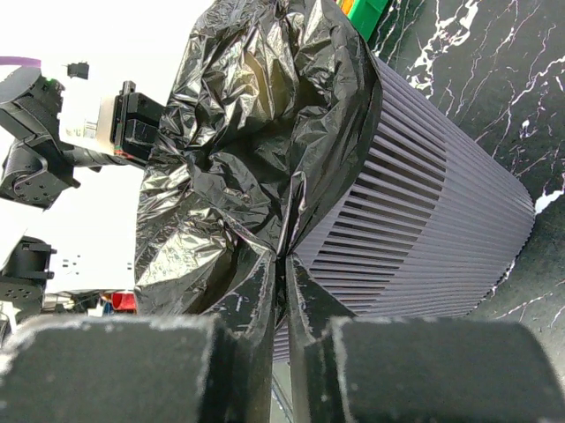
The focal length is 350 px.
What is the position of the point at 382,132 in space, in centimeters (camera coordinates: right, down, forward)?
(4.6, -4.0, 16.6)

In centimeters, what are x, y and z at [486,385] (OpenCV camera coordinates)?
(1.8, 1.5, 3.0)

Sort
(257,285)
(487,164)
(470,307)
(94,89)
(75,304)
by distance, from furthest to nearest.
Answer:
(75,304) → (470,307) → (94,89) → (487,164) → (257,285)

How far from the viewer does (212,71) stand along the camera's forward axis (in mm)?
212

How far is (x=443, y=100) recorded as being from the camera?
0.43 meters

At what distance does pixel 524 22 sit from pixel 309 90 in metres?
0.36

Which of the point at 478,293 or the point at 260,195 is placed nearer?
the point at 260,195

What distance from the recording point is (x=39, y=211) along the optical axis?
1.412ft

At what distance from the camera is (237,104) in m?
0.20

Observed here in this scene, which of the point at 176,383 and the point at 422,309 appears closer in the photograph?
the point at 176,383

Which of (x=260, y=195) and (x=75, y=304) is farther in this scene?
(x=75, y=304)

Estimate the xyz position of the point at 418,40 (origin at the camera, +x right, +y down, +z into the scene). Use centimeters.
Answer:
(18.4, -24.5, 47.9)

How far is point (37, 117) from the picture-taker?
33.3cm

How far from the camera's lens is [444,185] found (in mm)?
207

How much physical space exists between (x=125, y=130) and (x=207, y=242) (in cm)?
17.2

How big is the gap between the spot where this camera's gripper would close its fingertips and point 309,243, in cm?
2.6

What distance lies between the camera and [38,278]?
1.839 feet

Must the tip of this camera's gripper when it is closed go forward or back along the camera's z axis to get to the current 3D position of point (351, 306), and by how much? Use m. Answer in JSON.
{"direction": "back", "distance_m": 0.063}

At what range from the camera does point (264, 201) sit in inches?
6.46

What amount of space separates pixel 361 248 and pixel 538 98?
0.988 ft

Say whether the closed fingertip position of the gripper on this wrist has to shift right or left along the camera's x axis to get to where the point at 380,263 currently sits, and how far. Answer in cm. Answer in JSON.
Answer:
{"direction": "right", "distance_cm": 5.9}

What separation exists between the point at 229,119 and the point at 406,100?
0.10m

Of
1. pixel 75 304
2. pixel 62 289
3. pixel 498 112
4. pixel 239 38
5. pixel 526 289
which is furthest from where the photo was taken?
pixel 75 304

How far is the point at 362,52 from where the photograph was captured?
0.489 feet

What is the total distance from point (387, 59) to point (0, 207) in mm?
554

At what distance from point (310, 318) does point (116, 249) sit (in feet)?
2.38

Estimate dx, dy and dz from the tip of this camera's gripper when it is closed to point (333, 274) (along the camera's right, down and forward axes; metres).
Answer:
(0.028, 0.014, 0.044)
